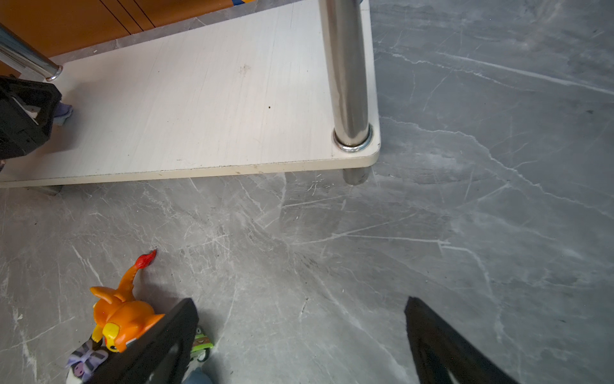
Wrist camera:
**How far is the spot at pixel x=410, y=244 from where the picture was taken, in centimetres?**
19.1 centimetres

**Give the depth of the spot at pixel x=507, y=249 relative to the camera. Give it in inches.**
6.8 inches

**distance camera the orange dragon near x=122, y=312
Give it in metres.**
0.196 metres

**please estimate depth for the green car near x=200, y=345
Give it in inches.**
7.4 inches

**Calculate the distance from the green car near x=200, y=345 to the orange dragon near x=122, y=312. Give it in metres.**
0.079 metres

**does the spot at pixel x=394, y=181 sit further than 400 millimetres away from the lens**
no

